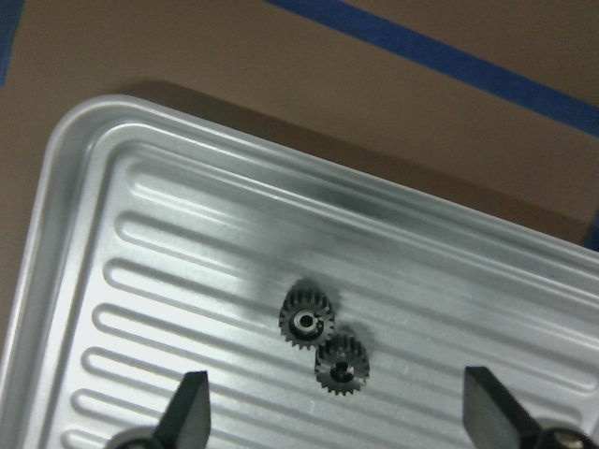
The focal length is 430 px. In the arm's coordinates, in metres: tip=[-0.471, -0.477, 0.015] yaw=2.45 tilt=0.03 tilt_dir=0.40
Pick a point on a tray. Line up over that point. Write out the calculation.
Tray: pixel (140, 187)
Going straight down, the gripper lands at: (332, 371)
Offset right in the image ~ -0.073 m
Offset up in the image ~ 0.073 m
Image right, in the arm's axes = (cos(yaw), sin(yaw)) = (cos(2.45), sin(2.45)) = (-0.770, 0.638)
Image up, in the arm's axes = (-sin(yaw), cos(yaw)) = (-0.638, -0.770)
Move = offset right * image right + offset up * image up = -0.073 * (-0.770, 0.638) + 0.073 * (-0.638, -0.770) = (0.010, -0.103) m
Goal = tip + move = (-0.471, -0.477) + (0.010, -0.103) = (-0.461, -0.580) m
Distance to move = sqrt(0.010**2 + (-0.103)**2) = 0.103 m
Lined up to begin with (within 0.02 m)? 0.103 >= 0.02, so no
